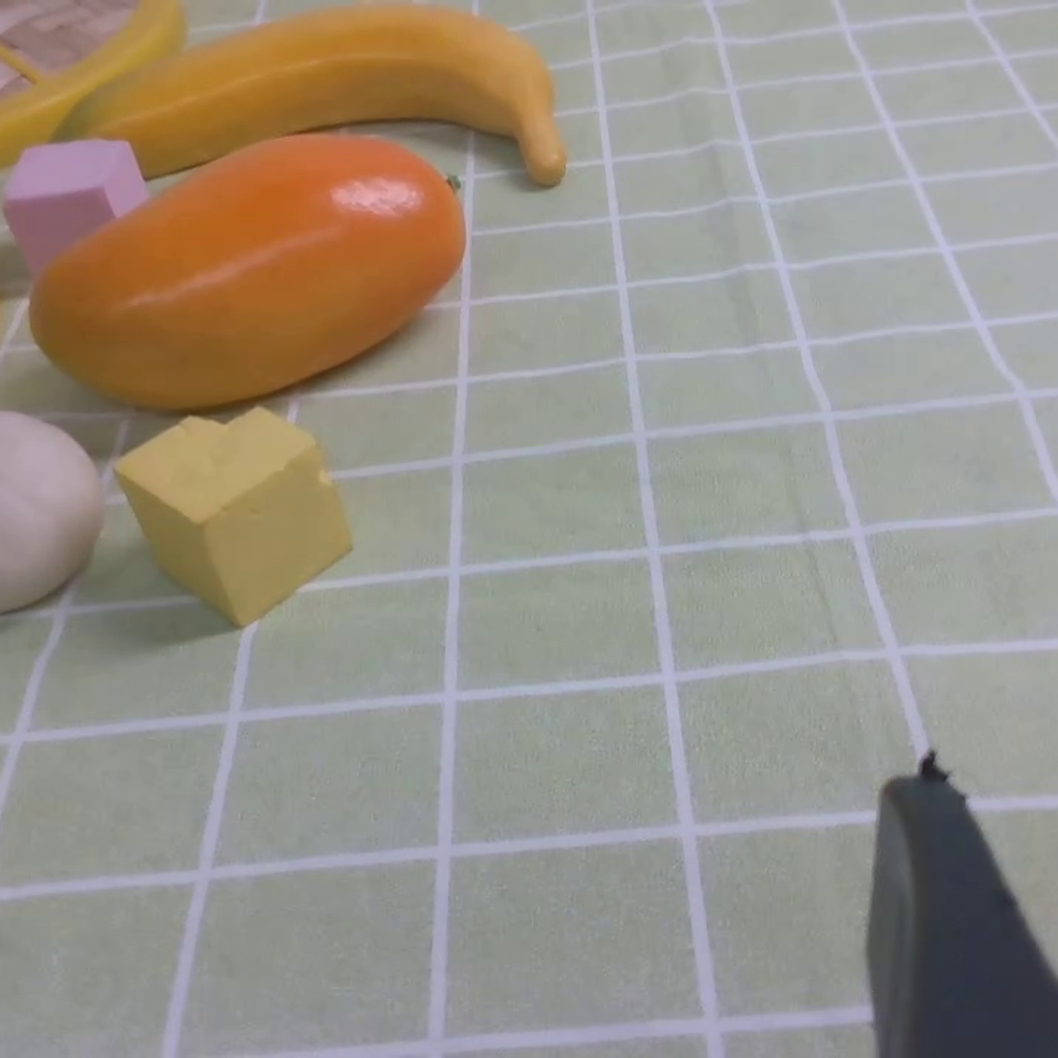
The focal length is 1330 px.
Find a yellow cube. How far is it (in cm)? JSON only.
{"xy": [228, 487], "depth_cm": 29.4}
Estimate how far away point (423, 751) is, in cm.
27.8
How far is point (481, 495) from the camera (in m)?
0.334
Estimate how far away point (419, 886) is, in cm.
25.5
